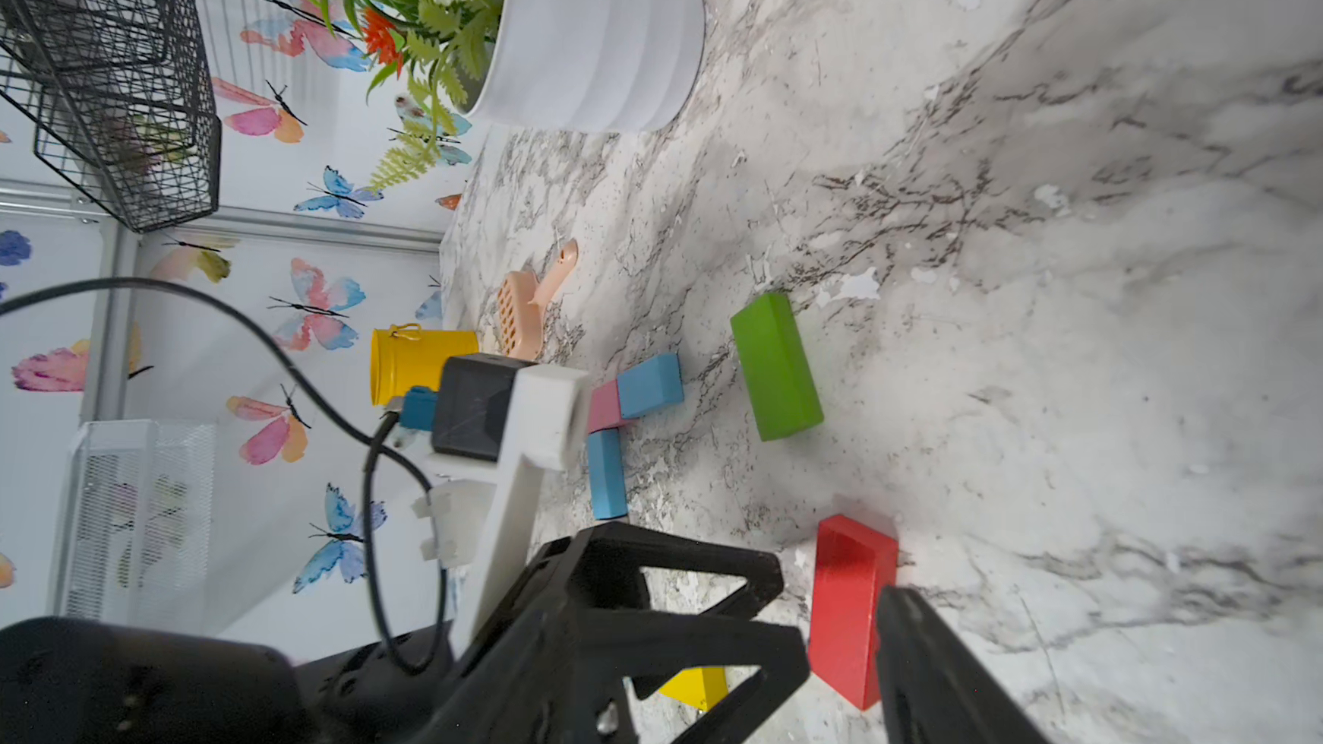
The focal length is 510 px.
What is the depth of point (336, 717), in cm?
15.2
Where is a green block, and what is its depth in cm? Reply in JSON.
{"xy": [767, 337], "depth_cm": 23.8}
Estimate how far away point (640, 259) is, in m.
0.357
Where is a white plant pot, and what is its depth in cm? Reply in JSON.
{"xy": [600, 39], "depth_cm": 25.4}
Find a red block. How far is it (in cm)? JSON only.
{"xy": [854, 549], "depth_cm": 19.8}
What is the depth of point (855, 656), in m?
0.195
